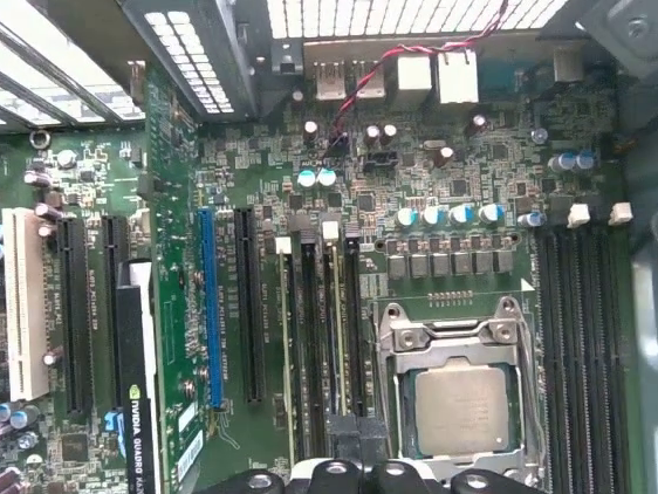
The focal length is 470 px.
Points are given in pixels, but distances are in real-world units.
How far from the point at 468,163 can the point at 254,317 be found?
0.127m

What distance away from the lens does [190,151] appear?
199 mm

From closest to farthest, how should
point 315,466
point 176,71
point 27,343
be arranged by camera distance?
point 315,466 < point 176,71 < point 27,343

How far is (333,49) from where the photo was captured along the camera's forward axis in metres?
0.197

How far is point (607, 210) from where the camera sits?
21.2cm

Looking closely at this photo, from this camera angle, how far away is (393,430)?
0.715 ft

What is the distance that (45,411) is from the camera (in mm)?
215

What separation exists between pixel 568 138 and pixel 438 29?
0.091 m

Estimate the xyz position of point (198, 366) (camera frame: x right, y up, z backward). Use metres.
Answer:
(-0.054, -0.050, -0.191)

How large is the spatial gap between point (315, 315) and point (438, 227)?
7.2 centimetres

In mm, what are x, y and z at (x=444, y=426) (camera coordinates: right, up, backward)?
(54, -84, -214)

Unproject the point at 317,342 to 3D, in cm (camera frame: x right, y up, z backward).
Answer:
(-0.5, -4.5, -21.8)

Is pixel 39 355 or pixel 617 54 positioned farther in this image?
pixel 39 355

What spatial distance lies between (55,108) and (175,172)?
72mm

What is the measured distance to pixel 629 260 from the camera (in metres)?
0.229

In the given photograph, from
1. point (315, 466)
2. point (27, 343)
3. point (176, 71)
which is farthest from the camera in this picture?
point (27, 343)

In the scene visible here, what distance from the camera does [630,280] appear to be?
8.96 inches

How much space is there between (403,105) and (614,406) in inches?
6.97

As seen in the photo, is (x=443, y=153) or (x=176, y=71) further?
(x=443, y=153)

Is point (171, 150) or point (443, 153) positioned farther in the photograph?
point (443, 153)

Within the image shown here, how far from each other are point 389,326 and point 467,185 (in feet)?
0.256

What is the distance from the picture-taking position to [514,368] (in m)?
0.221

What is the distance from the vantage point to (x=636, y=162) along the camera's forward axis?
22.0cm
